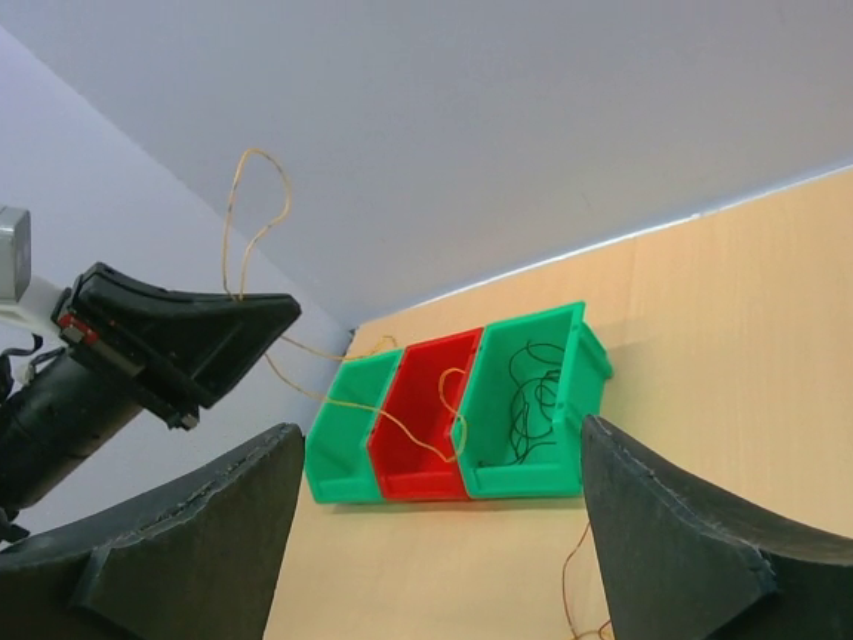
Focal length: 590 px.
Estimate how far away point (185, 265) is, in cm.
84.3
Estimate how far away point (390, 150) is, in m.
0.725
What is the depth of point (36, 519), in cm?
64.8
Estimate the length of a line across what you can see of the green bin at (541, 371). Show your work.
Physical size ≈ 19.0 cm
Edge pixels: (508, 497), (558, 309)
Size in pixels = sqrt((558 - 508)^2 + (497 - 309)^2) = 195 px
